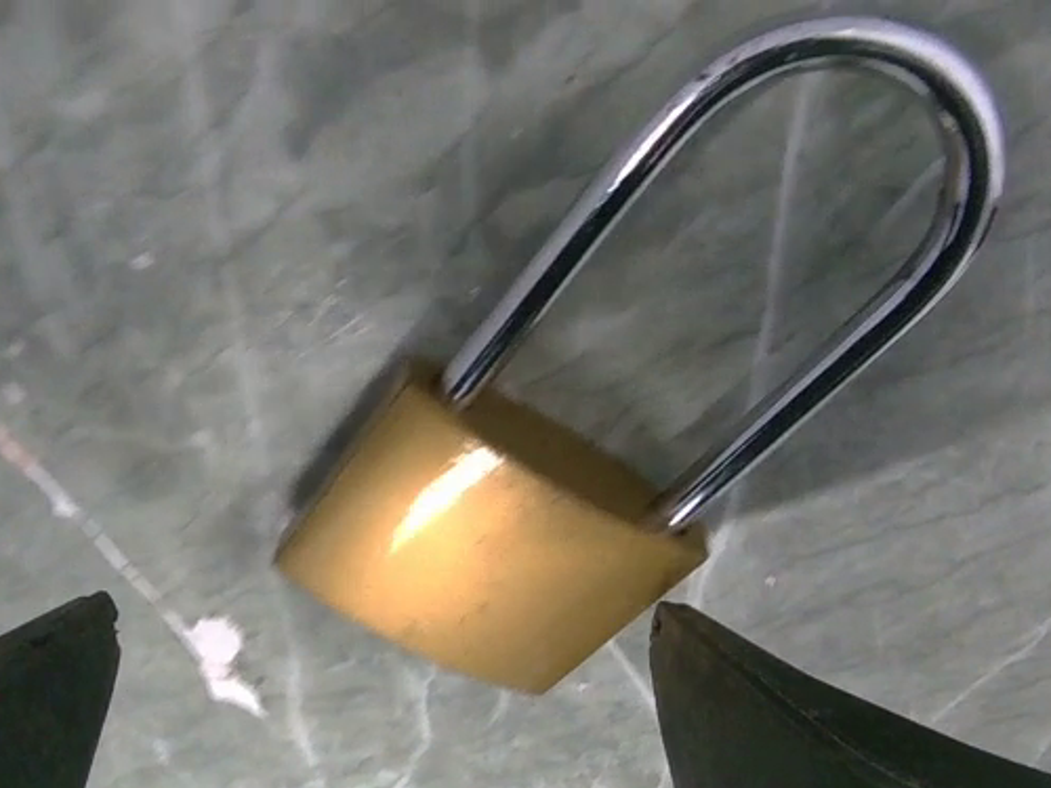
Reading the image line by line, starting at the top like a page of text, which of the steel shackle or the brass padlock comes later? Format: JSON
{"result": "the brass padlock"}
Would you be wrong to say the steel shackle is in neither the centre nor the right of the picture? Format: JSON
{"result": "yes"}
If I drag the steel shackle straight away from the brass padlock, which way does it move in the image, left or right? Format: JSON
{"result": "right"}
